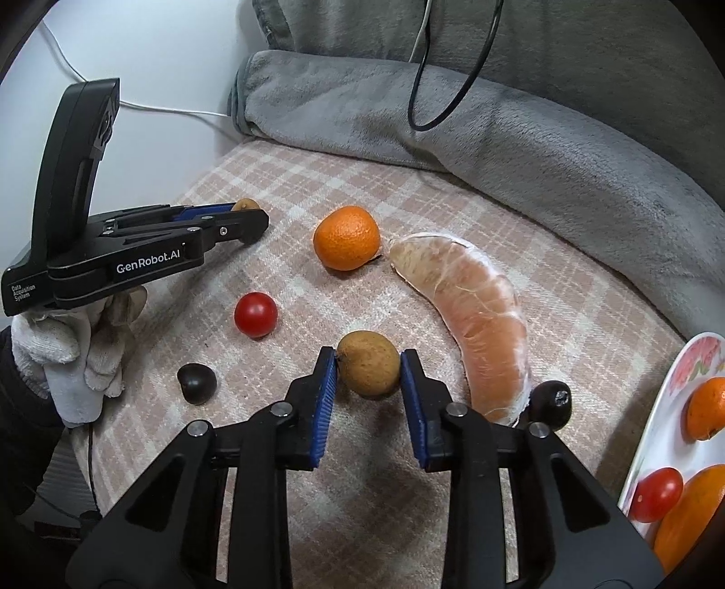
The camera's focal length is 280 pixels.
camera proximity the surface at (430, 192) vs the surface at (507, 409)	The surface at (507, 409).
camera proximity the surface at (250, 248) vs the surface at (445, 397)	The surface at (445, 397).
camera proximity the surface at (176, 96) vs the surface at (541, 220)	The surface at (541, 220).
the surface at (323, 290) camera depth	16.0 centimeters.
direct distance the surface at (445, 397)–the surface at (176, 96)	35.9 centimeters.
d(the surface at (541, 220), the surface at (507, 409))	12.1 centimeters.
the surface at (430, 192) to the surface at (250, 248) dist	13.3 centimeters.
